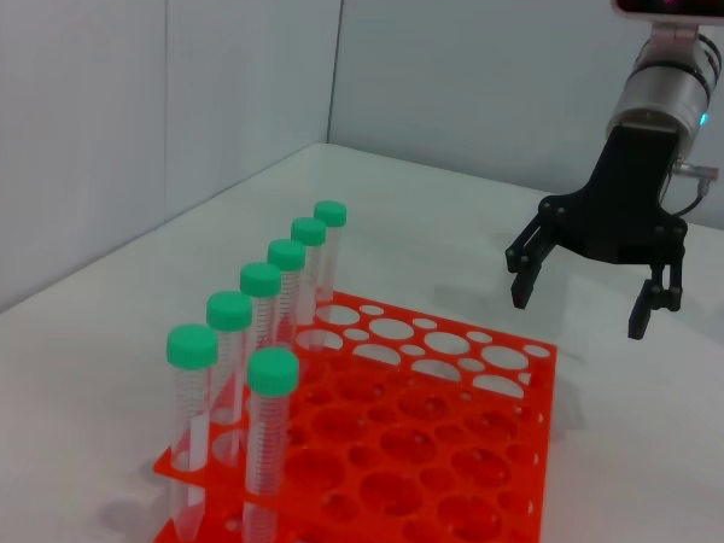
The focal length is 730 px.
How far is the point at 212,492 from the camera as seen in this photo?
0.35m

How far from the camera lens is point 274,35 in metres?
0.78

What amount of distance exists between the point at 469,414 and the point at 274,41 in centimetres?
52.4

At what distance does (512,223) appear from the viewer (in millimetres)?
816

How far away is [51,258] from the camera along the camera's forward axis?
55.4cm

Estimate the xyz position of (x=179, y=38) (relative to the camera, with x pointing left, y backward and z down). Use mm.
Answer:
(154, -624, -197)

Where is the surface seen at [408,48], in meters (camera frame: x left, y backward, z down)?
(-0.057, -0.920, -0.277)

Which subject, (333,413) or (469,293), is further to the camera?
(469,293)

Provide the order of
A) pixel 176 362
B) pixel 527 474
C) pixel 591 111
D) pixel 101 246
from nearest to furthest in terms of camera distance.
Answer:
pixel 176 362 → pixel 527 474 → pixel 101 246 → pixel 591 111

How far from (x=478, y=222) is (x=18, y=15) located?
49.7 cm

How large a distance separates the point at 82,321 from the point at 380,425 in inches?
10.07

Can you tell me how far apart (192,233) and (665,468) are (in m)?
0.43

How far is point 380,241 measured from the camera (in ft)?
2.36

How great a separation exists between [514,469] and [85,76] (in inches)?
15.79

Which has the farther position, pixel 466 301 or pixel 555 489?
pixel 466 301

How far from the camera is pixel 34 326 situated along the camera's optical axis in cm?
50.5

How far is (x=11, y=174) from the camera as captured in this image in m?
0.49

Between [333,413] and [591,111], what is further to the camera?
[591,111]

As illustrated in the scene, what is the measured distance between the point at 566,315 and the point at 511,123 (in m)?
0.36

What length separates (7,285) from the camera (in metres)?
0.52

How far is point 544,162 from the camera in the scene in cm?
92.4

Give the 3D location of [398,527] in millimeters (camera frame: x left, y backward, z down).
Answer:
(-16, -314, 110)

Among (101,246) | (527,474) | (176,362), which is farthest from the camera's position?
(101,246)
